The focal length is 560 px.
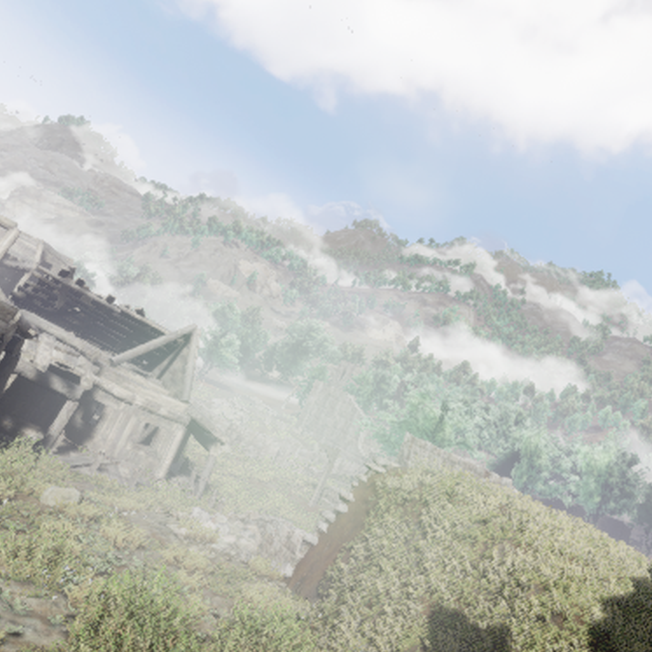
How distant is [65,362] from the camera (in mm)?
20489

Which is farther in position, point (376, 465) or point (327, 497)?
point (327, 497)

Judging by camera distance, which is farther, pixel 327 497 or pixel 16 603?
pixel 327 497

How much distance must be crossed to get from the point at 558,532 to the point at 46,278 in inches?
997

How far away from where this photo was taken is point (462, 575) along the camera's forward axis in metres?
10.0

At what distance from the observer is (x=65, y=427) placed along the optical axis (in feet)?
78.0

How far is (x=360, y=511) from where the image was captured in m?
12.6

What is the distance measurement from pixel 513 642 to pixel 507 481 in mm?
20539

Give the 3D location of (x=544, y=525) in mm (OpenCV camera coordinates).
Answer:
(4202, 3687, 10912)

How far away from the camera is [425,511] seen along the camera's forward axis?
11518 mm

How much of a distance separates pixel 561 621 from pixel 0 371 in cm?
1590

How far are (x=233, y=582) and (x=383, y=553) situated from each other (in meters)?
2.88

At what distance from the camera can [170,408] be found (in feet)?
83.8

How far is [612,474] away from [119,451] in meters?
46.6

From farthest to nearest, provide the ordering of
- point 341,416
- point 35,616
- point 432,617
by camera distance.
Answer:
1. point 341,416
2. point 432,617
3. point 35,616

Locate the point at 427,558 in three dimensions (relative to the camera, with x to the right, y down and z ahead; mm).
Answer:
(1885, 4036, 10579)

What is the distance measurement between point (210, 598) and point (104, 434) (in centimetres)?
1537

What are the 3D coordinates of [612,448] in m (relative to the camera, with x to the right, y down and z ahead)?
(28.14, 11.62, 54.25)

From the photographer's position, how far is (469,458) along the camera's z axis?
191 feet

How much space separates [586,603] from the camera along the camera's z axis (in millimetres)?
9011

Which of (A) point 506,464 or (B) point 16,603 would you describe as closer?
(B) point 16,603

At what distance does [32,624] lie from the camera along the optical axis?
847cm

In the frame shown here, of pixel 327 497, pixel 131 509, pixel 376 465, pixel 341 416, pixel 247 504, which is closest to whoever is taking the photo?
pixel 376 465
